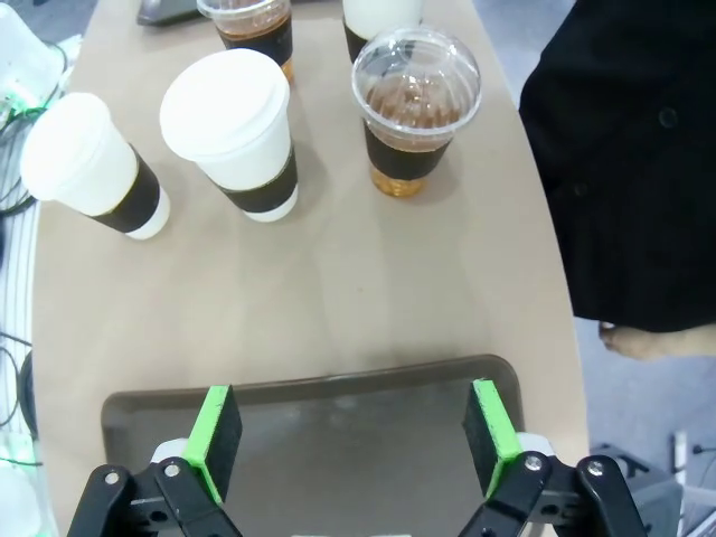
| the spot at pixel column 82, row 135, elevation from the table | 6.5 inches |
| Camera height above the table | 14.4 inches |
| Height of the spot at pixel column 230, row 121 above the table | 6.6 inches |
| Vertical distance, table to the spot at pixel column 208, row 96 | 6.6 inches |
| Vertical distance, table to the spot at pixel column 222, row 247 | 0.0 inches |
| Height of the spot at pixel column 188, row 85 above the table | 6.5 inches |
